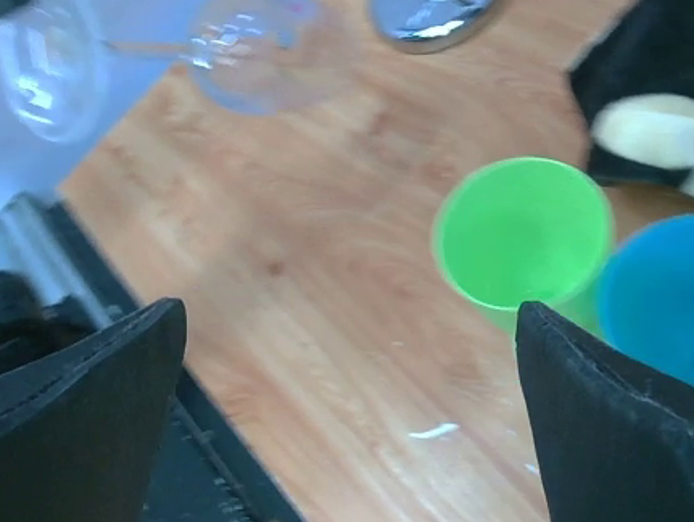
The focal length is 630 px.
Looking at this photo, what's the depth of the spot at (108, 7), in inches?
About 28.7 inches.
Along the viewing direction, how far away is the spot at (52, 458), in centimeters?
Depth: 9.1 centimeters.
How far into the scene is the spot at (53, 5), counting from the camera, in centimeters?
About 23.7 centimeters.
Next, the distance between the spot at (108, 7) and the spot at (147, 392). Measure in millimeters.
About 724 millimeters apart.
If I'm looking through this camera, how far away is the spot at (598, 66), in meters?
I'd say 0.391 meters.
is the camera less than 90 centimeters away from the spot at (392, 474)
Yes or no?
Yes
